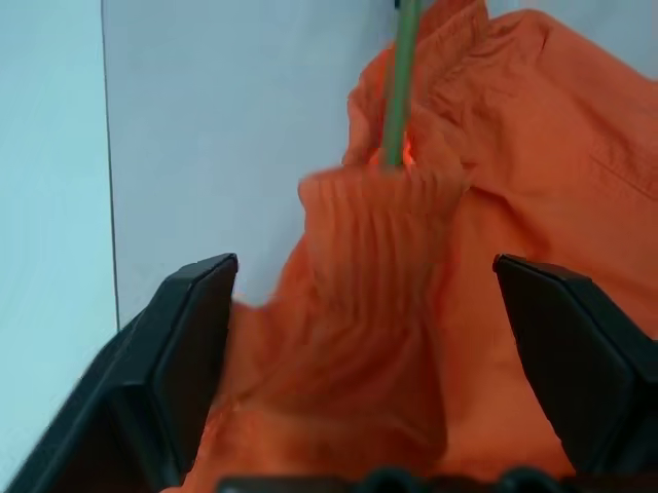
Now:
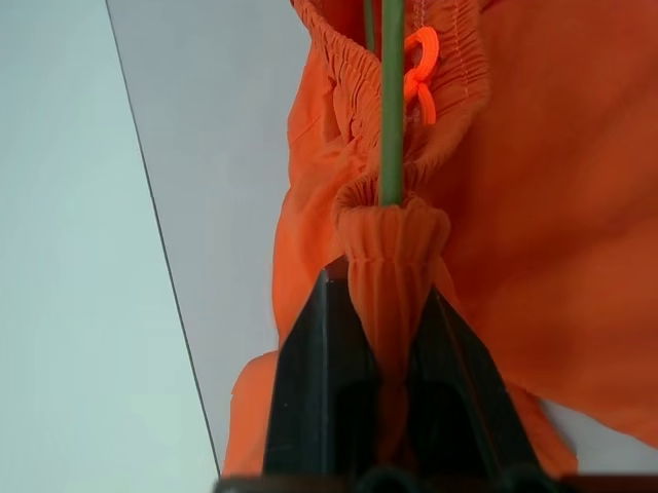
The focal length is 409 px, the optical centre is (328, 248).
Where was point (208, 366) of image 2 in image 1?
hidden
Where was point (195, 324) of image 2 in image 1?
hidden
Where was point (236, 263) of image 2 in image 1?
hidden
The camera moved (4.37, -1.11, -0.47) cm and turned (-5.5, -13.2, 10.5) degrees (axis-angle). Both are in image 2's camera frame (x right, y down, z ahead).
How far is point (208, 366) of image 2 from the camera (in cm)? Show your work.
Match in image 1: hidden, so can't triangulate
Estimated depth ≈ 30.3 cm
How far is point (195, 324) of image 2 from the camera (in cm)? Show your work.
Match in image 1: hidden, so can't triangulate
Estimated depth ≈ 31.3 cm
